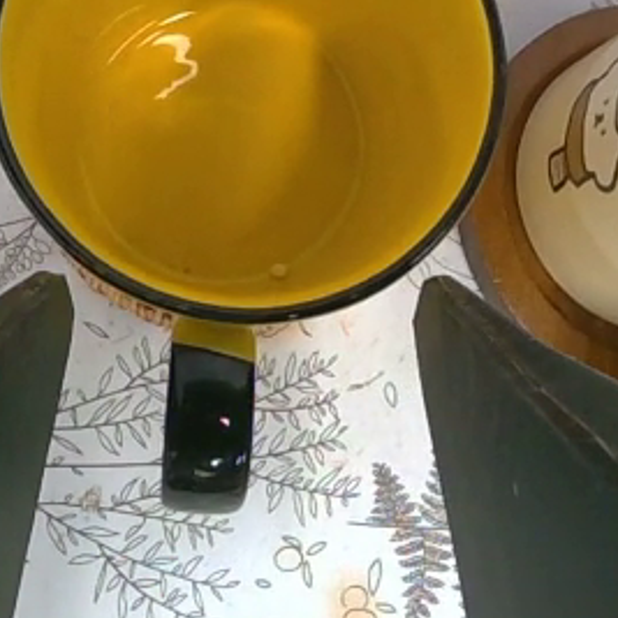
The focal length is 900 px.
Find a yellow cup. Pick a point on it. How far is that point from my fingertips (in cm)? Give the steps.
Where the fingertips would meet: at (240, 297), depth ≈ 14.9 cm
Yellow cup: at (244, 45), depth ≈ 23.0 cm
Forward = object depth - fingertip depth = 23.0 - 14.9 = 8.1 cm
Right of the fingertips ≈ -0.1 cm
Down from the fingertips ≈ -5.4 cm
Distance = √(forward² + right² + down²) = √(8.1² + (-0.1)² + (-5.4)²) = 9.7 cm
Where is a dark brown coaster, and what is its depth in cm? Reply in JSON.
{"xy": [505, 265], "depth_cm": 23.6}
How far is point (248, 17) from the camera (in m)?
0.226
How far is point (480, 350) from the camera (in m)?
0.111
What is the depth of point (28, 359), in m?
0.127
